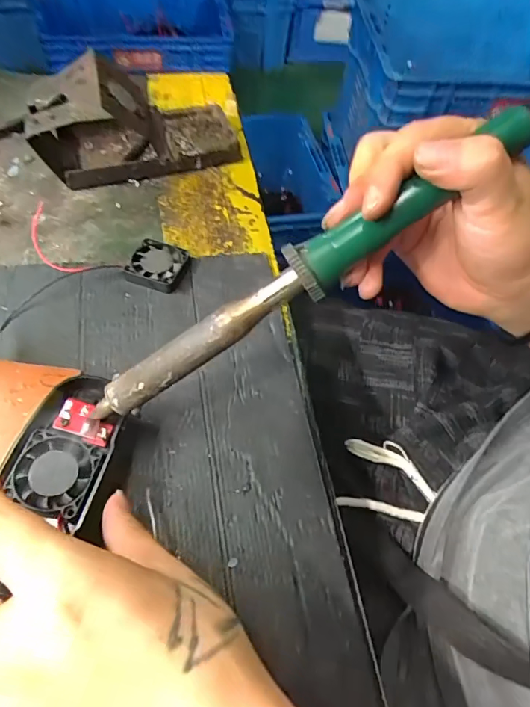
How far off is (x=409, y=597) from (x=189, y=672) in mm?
210

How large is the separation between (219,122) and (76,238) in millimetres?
182

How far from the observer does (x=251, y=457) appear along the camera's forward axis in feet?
0.949

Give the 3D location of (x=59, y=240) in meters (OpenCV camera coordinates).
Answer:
(-0.170, -0.094, 0.376)

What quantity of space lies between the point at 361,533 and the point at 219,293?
222 millimetres

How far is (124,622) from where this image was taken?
0.491ft

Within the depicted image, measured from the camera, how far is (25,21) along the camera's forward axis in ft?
4.099

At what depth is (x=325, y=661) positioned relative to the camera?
23.7 centimetres

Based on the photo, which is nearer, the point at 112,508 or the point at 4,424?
the point at 112,508

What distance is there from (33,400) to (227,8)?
1.826 metres

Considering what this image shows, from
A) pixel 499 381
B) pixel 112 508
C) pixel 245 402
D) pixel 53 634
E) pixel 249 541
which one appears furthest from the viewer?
pixel 499 381

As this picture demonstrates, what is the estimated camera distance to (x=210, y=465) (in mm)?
285

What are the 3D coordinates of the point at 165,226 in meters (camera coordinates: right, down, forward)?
(-0.086, -0.109, 0.393)

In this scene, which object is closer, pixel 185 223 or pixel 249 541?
pixel 249 541

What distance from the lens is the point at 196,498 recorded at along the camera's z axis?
0.273 meters

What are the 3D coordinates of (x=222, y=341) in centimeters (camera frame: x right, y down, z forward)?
(-2.2, -0.6, 23.4)

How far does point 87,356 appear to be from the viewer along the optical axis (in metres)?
0.318

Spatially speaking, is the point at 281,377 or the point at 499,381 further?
the point at 499,381

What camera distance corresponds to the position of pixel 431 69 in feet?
3.428

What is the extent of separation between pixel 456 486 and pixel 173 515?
21.3cm

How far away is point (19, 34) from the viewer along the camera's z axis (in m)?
1.276

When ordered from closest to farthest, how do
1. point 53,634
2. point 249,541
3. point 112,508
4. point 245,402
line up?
point 53,634 < point 112,508 < point 249,541 < point 245,402

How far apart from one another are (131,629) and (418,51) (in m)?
1.191
